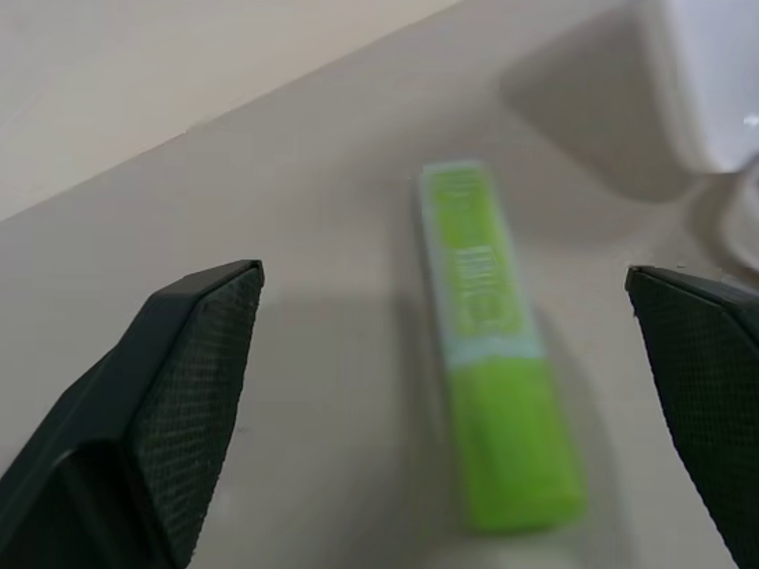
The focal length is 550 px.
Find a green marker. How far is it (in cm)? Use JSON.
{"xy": [519, 468], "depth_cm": 10.4}
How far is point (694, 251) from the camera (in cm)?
15.3
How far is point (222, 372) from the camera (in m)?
0.081
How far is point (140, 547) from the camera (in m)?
0.062
